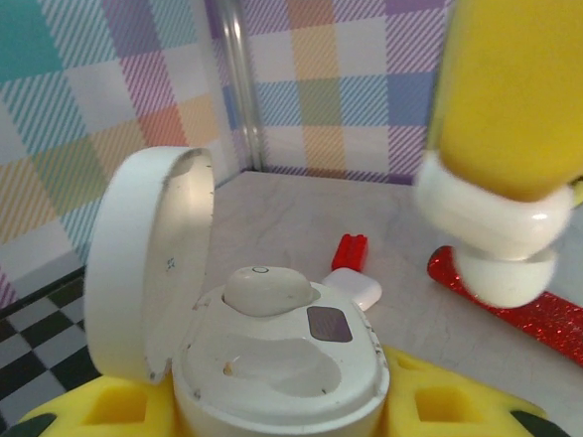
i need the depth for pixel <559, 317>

305 millimetres

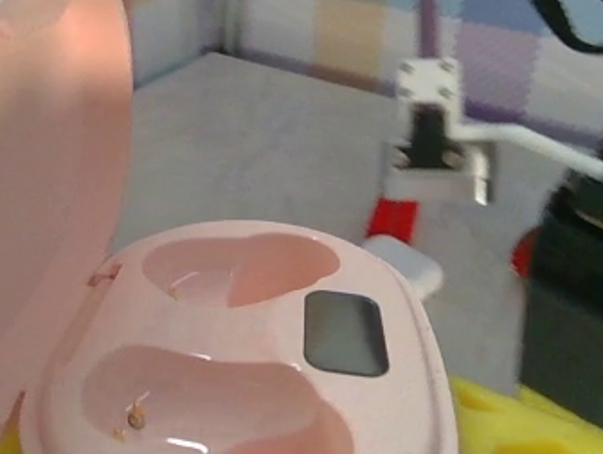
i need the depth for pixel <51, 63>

75 millimetres

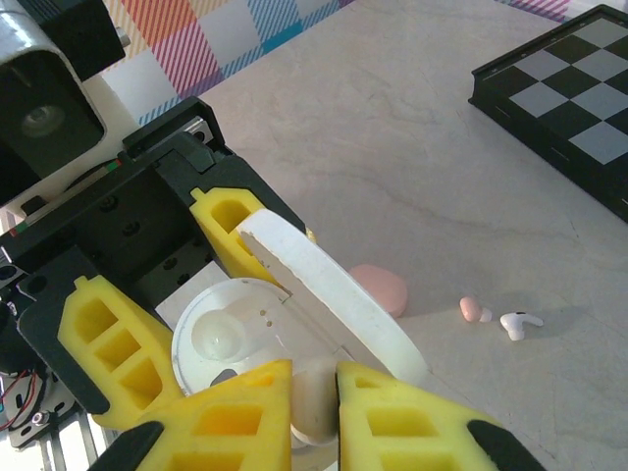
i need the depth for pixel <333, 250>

403 millimetres

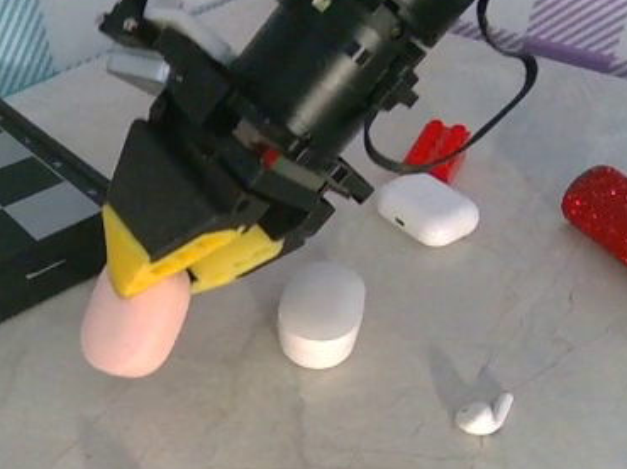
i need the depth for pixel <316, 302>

327 millimetres

